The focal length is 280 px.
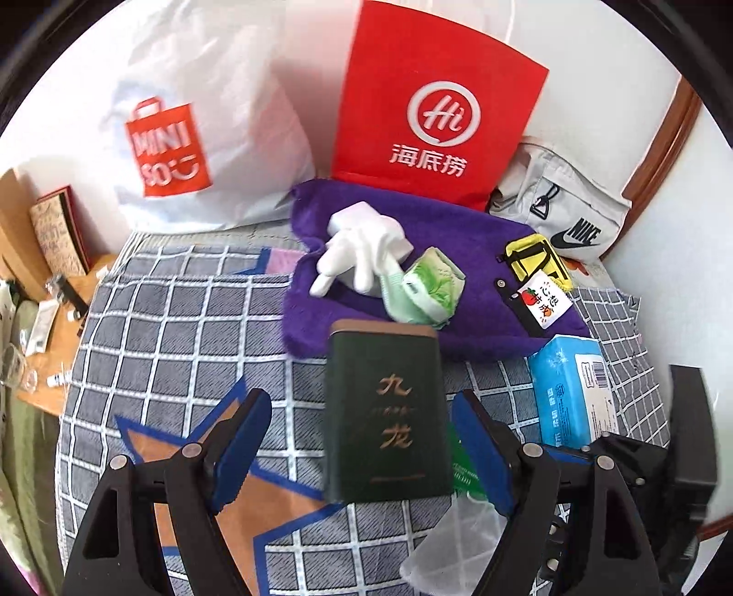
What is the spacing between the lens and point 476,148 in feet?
0.925

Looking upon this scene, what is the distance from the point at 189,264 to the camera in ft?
0.849

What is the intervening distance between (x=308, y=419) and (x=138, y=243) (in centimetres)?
30.0

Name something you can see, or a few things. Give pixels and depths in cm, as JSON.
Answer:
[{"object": "bed", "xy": [151, 321], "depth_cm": 21.9}, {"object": "tin", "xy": [385, 413], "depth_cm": 16.3}]

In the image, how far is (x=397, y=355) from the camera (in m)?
0.185

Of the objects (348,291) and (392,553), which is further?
(348,291)

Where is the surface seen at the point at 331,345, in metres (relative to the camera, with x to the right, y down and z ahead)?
(-0.020, 0.018, 0.187)

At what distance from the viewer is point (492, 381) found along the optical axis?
0.846ft

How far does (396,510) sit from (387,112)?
1.244ft

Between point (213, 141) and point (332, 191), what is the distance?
0.163 meters

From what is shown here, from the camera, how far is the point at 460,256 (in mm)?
343

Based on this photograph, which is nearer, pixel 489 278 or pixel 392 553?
pixel 392 553

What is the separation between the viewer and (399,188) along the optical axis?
0.338 m

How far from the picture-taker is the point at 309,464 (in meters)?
0.189

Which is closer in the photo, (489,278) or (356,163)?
(356,163)

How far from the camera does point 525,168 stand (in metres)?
0.327

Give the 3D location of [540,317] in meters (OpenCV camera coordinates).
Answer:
(0.222, -0.002, 0.300)

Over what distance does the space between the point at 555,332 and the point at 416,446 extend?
0.846ft
